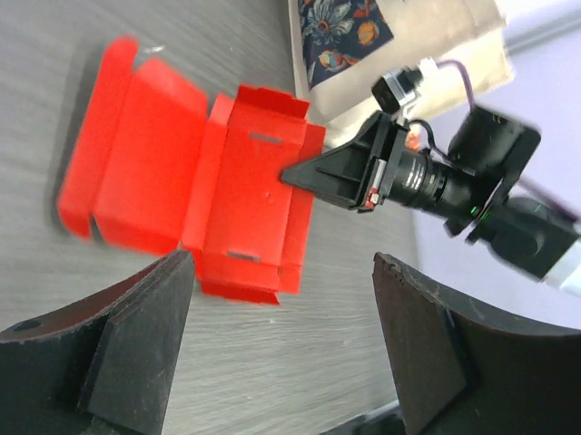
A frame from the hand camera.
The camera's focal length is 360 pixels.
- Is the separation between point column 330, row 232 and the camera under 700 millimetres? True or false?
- true
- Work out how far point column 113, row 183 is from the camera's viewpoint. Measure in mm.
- around 253 millimetres
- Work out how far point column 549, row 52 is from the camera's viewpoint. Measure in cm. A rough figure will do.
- around 75 centimetres
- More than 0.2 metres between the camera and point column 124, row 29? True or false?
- true
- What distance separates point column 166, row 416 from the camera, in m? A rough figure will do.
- around 0.26 metres
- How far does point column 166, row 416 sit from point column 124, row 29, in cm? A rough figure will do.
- around 31 centimetres
